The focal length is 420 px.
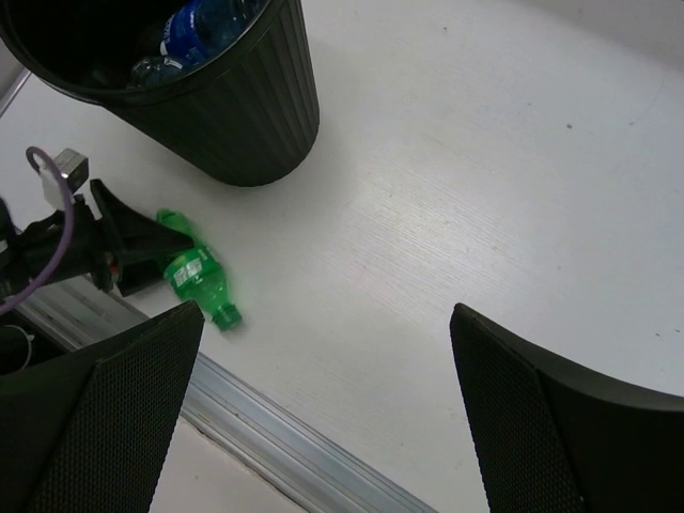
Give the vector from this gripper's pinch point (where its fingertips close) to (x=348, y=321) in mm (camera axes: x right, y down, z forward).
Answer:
(14, 54, 360)

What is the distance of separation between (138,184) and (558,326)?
1.855 feet

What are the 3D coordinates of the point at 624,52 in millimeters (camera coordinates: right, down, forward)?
(356, -265, 521)

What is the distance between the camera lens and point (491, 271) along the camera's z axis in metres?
0.498

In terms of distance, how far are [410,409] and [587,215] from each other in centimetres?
31.2

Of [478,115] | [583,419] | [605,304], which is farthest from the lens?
[478,115]

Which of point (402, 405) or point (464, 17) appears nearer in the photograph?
point (402, 405)

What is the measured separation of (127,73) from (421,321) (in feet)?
1.383

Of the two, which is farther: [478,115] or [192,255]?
[478,115]

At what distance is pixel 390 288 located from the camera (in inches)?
20.04

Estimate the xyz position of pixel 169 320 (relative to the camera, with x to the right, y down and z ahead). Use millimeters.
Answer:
(-51, 17, 123)

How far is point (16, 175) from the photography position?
0.593 m

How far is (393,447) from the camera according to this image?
1.581 feet

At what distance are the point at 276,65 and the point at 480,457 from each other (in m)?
0.326

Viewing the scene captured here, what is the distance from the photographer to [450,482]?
46.9cm

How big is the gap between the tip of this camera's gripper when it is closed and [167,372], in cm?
5.5

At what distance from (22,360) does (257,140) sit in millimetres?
414

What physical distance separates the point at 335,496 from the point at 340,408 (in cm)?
9.9

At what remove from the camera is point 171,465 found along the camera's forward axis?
50.3 centimetres

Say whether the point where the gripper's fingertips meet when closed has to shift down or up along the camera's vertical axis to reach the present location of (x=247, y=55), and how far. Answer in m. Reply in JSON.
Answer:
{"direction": "up", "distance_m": 0.166}

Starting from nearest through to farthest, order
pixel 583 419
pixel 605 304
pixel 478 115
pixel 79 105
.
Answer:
pixel 583 419 → pixel 605 304 → pixel 478 115 → pixel 79 105

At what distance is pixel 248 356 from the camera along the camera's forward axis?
517 mm

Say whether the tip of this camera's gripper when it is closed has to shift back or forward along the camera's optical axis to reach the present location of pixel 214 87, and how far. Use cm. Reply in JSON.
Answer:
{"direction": "forward", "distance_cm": 15.1}

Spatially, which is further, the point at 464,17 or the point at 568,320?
the point at 464,17

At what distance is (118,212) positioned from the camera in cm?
44.7

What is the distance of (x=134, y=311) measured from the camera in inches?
21.49

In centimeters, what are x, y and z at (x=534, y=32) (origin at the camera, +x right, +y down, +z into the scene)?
(25.1, -30.0, 53.8)
